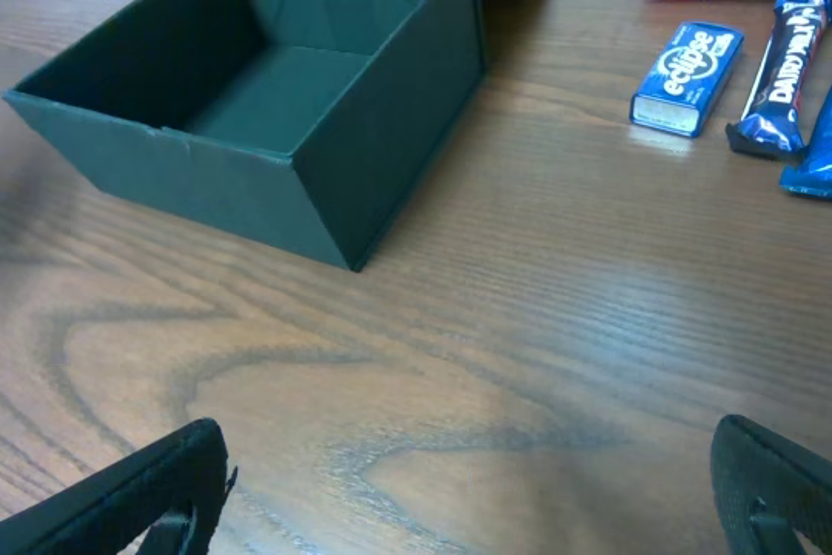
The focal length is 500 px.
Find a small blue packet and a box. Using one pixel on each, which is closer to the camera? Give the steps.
Small blue packet: at (672, 102), depth: about 26.7 cm
Box: at (254, 114), depth: about 34.9 cm
Depths: 26.7 < 34.9
Closer: small blue packet
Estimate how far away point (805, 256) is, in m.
0.227
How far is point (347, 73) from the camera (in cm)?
36.2
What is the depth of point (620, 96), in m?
0.307
